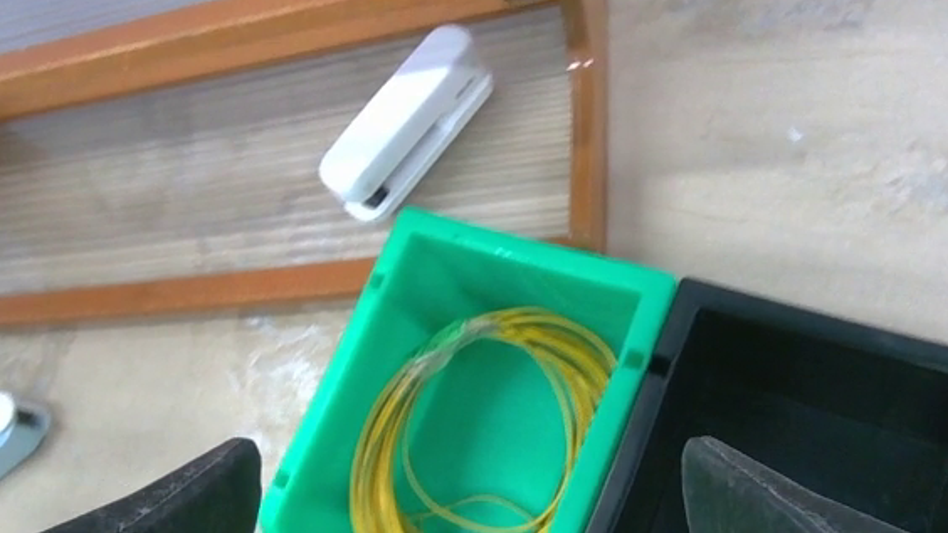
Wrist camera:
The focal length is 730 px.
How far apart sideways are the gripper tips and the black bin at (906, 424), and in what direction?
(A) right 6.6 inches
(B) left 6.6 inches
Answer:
A
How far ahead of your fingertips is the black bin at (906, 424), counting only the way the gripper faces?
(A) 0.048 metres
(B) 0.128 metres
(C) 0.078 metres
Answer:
C
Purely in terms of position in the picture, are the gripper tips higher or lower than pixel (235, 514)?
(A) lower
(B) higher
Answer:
B
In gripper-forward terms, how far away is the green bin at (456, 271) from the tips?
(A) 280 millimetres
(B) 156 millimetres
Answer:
B
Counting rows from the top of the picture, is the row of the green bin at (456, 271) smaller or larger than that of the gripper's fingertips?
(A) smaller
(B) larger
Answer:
A
